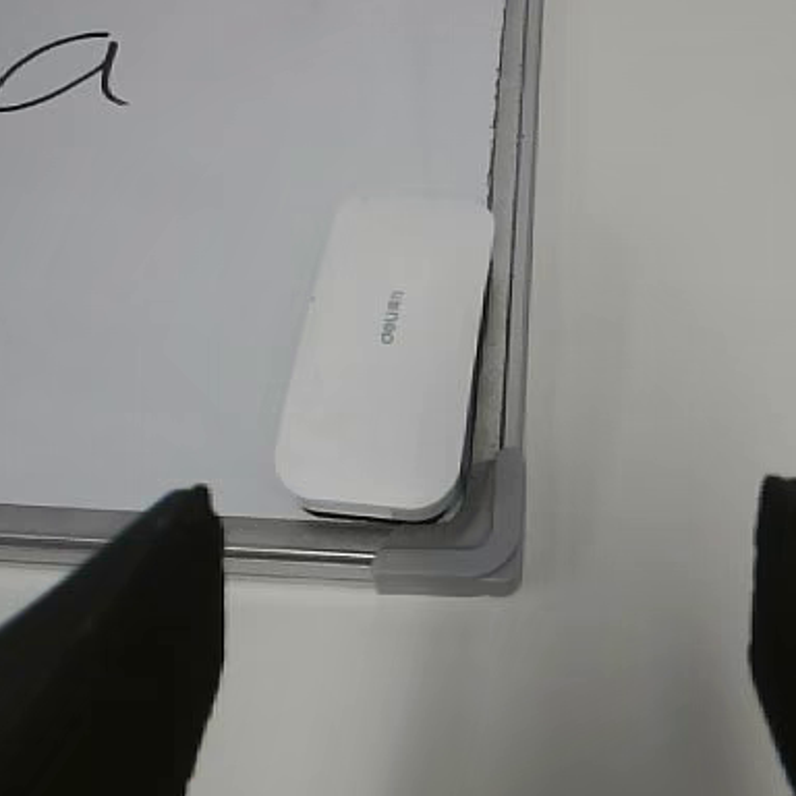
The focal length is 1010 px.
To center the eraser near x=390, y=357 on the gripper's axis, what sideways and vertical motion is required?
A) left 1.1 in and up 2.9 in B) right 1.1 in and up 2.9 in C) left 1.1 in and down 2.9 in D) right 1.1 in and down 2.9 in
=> C
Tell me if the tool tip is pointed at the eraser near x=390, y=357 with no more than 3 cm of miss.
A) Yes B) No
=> B
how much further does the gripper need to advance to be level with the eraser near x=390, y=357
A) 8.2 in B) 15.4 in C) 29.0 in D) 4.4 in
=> A
